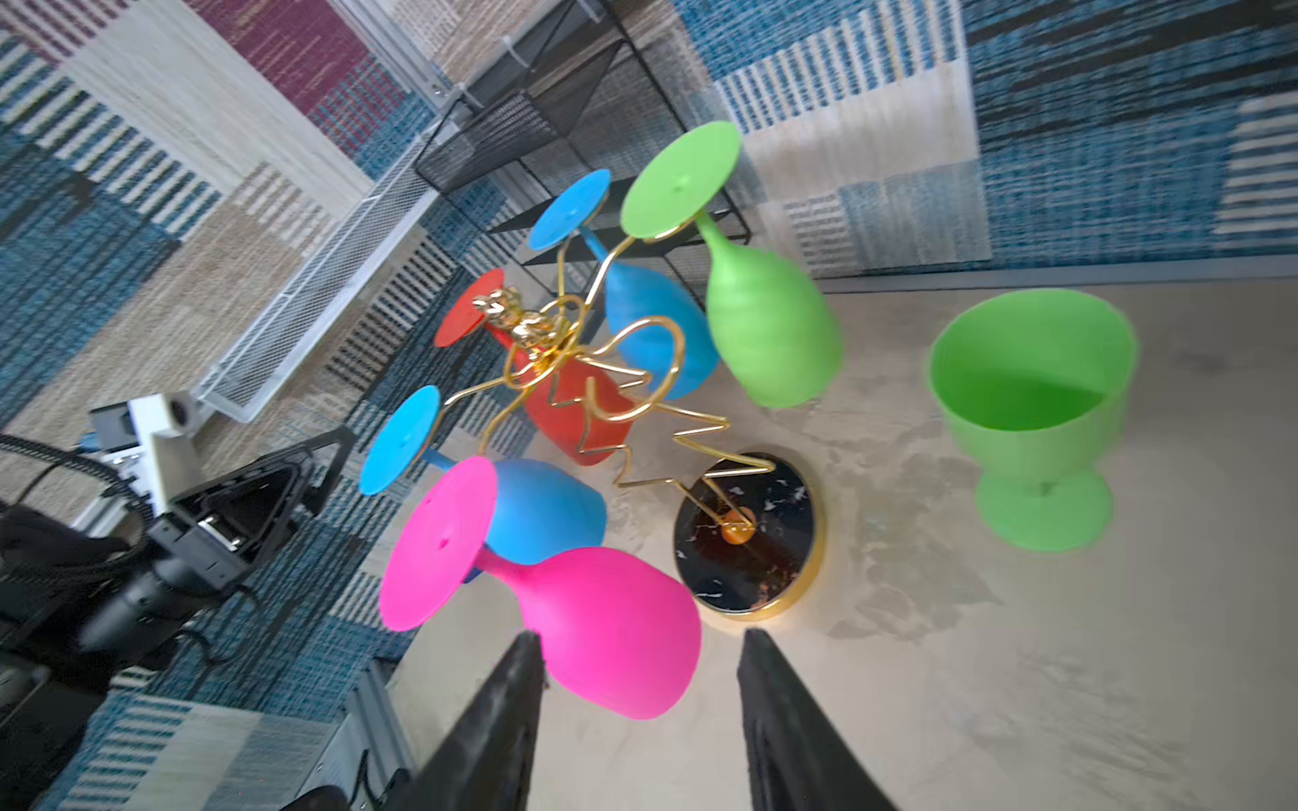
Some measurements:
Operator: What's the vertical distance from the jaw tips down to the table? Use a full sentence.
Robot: The tool tip's height over the table is 32.7 centimetres.
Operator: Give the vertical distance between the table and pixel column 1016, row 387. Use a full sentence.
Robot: Relative to the table, the height of pixel column 1016, row 387 is 10.8 centimetres.
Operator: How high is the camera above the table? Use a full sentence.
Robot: The camera is 41.1 centimetres above the table.
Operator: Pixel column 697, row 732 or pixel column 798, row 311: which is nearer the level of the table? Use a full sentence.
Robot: The one that's lower is pixel column 697, row 732.
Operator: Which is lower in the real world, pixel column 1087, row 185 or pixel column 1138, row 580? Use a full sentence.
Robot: The one that's lower is pixel column 1138, row 580.
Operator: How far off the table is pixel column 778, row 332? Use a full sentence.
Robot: Pixel column 778, row 332 is 20.8 centimetres above the table.
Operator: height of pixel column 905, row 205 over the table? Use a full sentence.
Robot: Measured up from the table, pixel column 905, row 205 is at 6.6 centimetres.
